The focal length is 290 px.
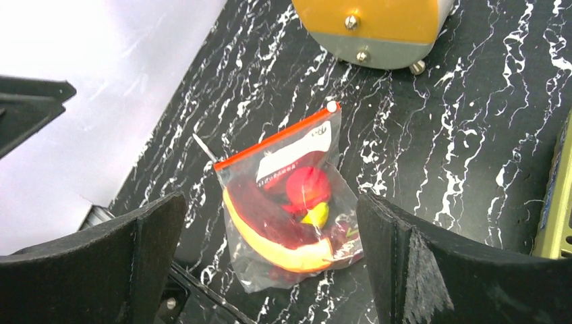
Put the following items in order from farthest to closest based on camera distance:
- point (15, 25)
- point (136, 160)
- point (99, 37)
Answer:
1. point (136, 160)
2. point (99, 37)
3. point (15, 25)

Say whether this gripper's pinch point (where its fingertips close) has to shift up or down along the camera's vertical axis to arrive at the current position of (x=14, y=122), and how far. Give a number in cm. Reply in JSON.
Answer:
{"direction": "up", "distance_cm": 5.0}

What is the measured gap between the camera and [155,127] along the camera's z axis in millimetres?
774

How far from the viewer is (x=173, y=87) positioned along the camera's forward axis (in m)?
0.802

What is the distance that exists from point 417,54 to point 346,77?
0.152 m

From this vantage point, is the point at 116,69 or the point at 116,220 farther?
the point at 116,69

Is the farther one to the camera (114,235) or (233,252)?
(233,252)

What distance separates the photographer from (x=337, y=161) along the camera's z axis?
0.502 m

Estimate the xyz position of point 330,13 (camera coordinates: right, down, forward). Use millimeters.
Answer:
(67, -232, 444)

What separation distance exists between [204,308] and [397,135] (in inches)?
17.53

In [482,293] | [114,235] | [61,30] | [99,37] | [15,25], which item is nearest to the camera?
[482,293]

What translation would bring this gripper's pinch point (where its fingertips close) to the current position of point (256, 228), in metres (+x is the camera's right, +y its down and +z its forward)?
(-0.036, 0.078, 0.291)

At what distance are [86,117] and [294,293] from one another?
2.012 feet

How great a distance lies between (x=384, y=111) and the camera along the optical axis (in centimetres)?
50.1

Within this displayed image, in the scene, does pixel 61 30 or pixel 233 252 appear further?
pixel 61 30

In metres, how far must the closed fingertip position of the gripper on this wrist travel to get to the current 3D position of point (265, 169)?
0.326

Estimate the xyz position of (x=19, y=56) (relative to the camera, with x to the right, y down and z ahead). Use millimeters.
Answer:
(-516, -210, 561)

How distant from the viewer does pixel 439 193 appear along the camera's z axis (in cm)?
41.5

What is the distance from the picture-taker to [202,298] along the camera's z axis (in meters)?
0.523

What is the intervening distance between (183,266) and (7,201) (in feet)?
1.342

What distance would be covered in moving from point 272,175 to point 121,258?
368 mm

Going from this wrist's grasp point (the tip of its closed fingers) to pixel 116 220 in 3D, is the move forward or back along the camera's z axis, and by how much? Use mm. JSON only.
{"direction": "back", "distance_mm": 48}

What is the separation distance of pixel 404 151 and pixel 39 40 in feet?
2.373

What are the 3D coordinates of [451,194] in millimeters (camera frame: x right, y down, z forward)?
(231, 42, 407)

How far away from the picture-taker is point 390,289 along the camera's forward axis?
4.14 inches

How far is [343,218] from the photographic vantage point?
45.6cm

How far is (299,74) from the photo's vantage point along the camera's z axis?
61.6 cm
